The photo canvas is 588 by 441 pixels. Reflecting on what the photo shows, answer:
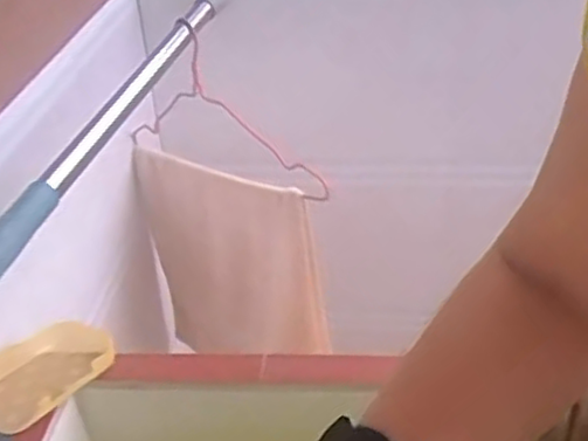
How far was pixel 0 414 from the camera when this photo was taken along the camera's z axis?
67.1 centimetres

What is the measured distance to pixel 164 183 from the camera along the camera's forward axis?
3.546 feet

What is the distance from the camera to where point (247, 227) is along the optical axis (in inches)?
38.47

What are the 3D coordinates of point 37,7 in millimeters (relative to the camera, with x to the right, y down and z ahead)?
(-278, -231, 851)

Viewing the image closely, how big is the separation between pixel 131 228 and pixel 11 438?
0.571 metres

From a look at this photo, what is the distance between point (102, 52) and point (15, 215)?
0.419 metres

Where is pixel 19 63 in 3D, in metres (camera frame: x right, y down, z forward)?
(-0.299, -0.170, 0.853)

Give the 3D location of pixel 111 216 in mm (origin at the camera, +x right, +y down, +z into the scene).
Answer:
(-261, -5, 1125)

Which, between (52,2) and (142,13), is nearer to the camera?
(52,2)

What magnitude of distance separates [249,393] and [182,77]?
1.372 ft

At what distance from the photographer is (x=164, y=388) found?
0.691 m

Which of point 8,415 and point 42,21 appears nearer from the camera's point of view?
point 8,415

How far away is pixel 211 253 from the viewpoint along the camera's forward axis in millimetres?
1035

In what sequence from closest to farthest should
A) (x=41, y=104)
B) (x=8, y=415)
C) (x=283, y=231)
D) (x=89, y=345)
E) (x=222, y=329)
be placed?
(x=8, y=415) < (x=89, y=345) < (x=41, y=104) < (x=283, y=231) < (x=222, y=329)

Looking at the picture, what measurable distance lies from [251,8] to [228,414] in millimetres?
552

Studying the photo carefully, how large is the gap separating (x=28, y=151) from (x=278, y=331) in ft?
1.269

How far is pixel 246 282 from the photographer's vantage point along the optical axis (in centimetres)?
100.5

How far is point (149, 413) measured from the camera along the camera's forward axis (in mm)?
688

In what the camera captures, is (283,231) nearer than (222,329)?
Yes

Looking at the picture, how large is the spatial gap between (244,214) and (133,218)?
0.894ft

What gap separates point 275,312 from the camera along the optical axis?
99.1cm

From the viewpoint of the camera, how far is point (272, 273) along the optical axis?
97.0 cm

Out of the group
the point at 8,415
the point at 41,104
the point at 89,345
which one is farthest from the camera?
the point at 41,104
